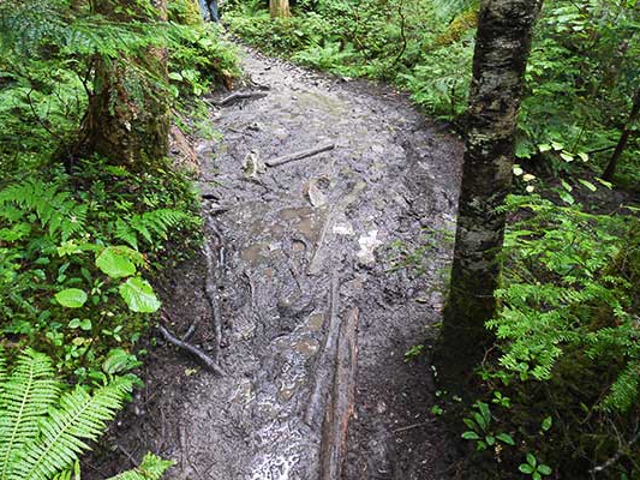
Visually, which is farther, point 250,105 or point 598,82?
point 250,105

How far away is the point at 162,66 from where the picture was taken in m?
5.17

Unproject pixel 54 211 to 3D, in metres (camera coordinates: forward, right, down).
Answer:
(3.24, -2.22, -0.24)

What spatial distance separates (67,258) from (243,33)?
14.4m

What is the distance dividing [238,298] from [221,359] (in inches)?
33.5

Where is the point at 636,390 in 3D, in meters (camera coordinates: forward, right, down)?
(2.26, 1.74, 0.83)

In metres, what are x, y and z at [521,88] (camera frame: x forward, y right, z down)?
(2.63, 1.30, -0.98)

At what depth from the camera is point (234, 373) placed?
3873 millimetres

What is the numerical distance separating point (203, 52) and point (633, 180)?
9.25 metres

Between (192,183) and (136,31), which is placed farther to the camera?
(192,183)

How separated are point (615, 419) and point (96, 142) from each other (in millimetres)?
5239

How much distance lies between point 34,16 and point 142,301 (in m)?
2.04

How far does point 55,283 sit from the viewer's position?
319cm

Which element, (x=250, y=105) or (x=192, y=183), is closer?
(x=192, y=183)

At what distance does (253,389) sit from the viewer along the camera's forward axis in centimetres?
378

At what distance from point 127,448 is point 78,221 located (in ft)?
6.15

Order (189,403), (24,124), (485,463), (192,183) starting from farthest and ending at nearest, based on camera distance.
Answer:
(192,183), (24,124), (189,403), (485,463)

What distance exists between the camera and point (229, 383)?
12.4 feet

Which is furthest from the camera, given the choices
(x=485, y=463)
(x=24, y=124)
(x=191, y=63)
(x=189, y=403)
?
(x=191, y=63)

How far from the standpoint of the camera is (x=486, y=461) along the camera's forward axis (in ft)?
9.50

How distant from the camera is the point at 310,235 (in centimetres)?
561

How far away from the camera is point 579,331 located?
2.61 m

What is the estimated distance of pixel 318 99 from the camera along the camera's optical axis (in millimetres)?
10170
